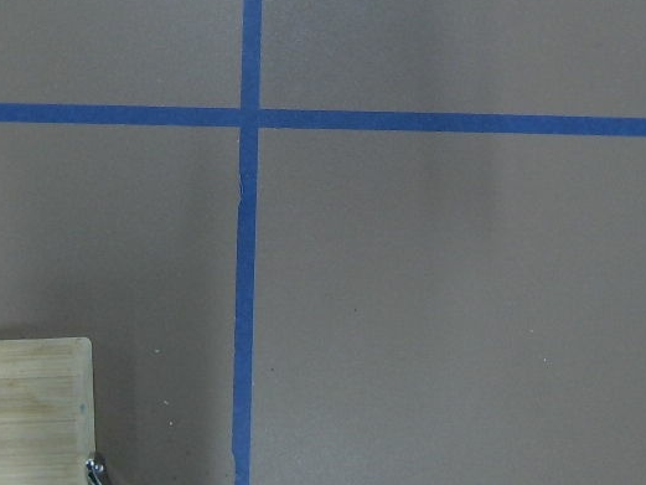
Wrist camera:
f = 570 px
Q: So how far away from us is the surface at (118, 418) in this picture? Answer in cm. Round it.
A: 31 cm.
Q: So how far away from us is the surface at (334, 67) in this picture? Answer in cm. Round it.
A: 32 cm.
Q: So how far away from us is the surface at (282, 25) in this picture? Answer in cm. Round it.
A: 32 cm.
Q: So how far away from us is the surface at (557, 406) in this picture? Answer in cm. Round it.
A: 32 cm.
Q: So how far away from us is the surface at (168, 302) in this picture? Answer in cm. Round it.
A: 31 cm.
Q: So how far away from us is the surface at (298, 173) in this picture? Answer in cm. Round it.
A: 32 cm.
